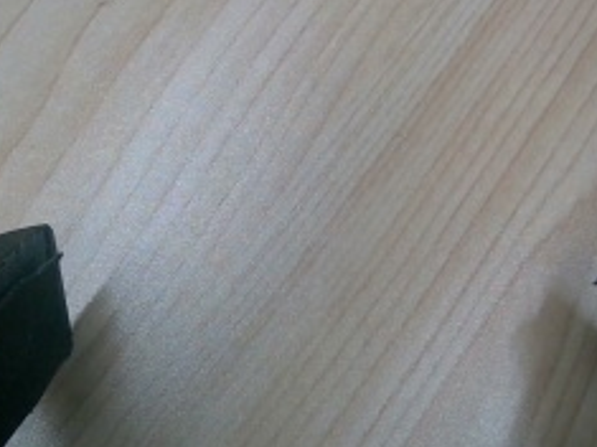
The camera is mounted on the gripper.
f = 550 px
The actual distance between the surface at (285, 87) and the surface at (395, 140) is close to 2.6 cm.
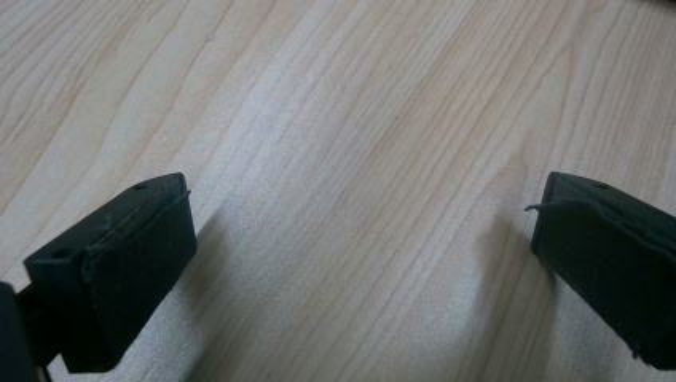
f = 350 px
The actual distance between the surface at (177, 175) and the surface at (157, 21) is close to 8.4 cm.
